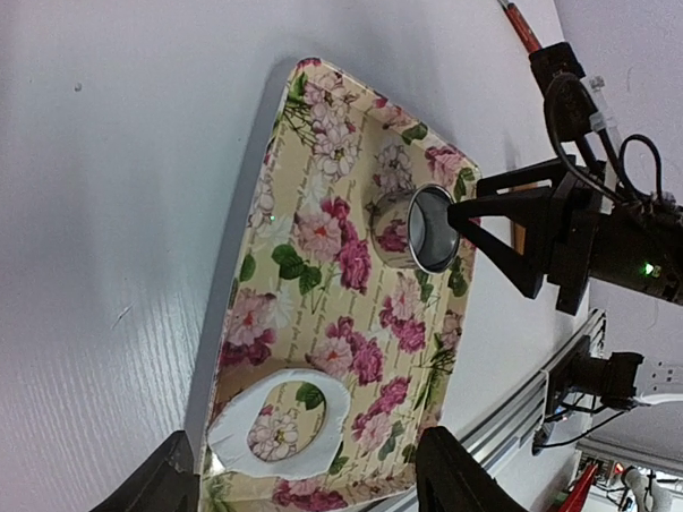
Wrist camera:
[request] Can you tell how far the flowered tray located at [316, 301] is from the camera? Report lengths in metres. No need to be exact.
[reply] About 0.24m.
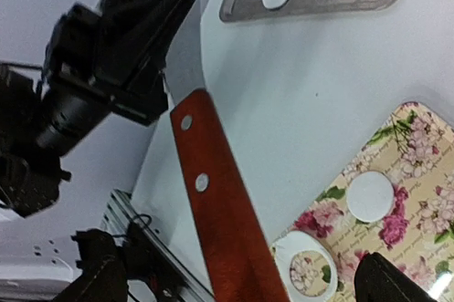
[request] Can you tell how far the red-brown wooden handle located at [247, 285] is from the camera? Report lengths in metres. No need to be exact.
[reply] About 0.10m.
